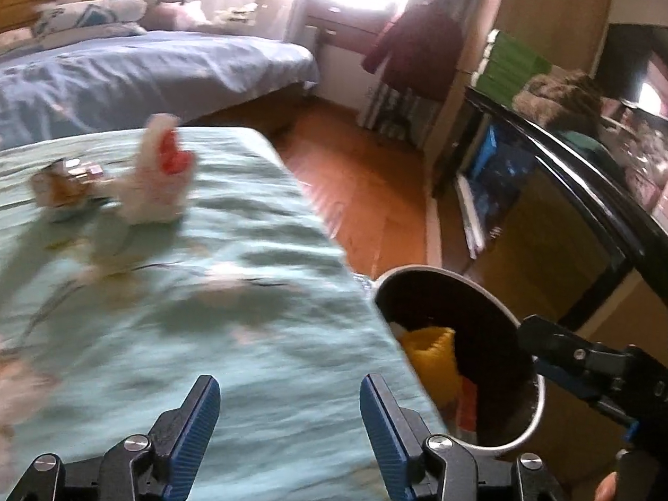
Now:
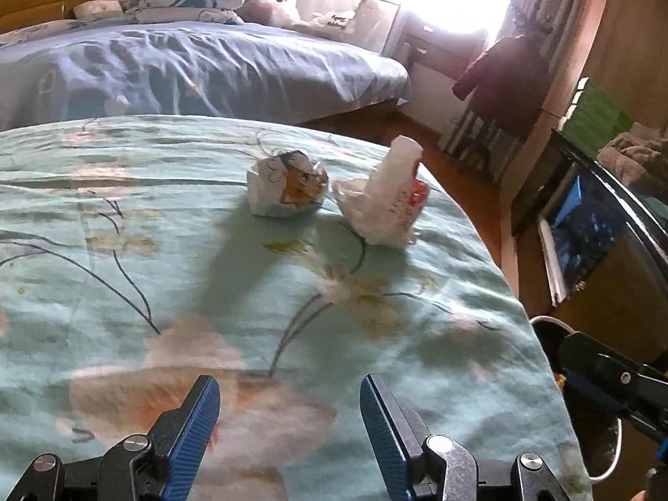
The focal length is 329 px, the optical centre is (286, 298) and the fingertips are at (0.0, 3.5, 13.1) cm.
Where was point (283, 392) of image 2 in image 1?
[23, 365]
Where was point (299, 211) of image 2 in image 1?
[76, 210]
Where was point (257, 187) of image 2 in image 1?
[37, 198]
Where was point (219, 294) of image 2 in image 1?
[1, 294]
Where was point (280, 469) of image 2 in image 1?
[12, 426]
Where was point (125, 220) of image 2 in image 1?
out of view
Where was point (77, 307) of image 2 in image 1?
out of view
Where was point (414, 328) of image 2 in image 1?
[154, 297]
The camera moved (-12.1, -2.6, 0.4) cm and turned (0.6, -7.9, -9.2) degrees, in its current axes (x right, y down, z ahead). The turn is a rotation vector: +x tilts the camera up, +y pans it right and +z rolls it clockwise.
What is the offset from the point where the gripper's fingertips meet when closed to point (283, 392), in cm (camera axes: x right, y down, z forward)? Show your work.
In image 1: (23, 365)
Lens distortion: too large to triangulate
Depth ≈ 14.0 cm
Right of the camera ≈ -0.1 cm
Down from the camera ≈ 4.2 cm
Offset = (right, down, depth) - fingertips = (-0.1, 4.2, 14.0) - (0.0, 3.5, 13.1) = (-0.1, 0.7, 0.9) cm
Between the fingers? maybe
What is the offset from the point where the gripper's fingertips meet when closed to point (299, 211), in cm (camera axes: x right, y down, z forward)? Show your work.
In image 1: (76, 210)
Lens distortion: too large to triangulate
Depth ≈ 21.0 cm
Right of the camera ≈ 0.9 cm
Down from the camera ≈ -5.7 cm
Offset = (right, down, depth) - fingertips = (0.9, -5.7, 21.0) - (0.0, 3.5, 13.1) = (0.9, -9.2, 7.9) cm
Between the fingers? no
